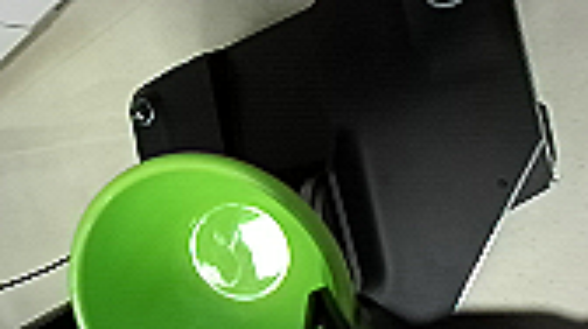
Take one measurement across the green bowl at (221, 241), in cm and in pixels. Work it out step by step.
True size ≈ 11.5 cm
Edges: (75, 241), (330, 241)
Size in the image = 330 - 75 = 255 px
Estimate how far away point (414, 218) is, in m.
0.386
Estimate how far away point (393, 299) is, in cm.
39.9
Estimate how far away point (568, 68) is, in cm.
52.9
